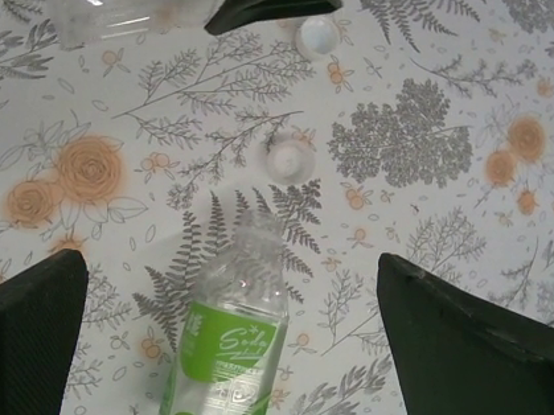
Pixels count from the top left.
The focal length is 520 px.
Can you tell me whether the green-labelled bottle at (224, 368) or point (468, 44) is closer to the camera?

the green-labelled bottle at (224, 368)

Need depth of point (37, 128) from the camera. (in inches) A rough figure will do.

~12 inches

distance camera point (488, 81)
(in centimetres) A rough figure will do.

~46 centimetres

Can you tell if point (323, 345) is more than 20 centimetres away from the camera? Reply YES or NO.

YES

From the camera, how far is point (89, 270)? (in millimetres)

~322 millimetres

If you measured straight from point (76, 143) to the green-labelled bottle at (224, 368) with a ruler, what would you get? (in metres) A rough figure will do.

~0.17 metres

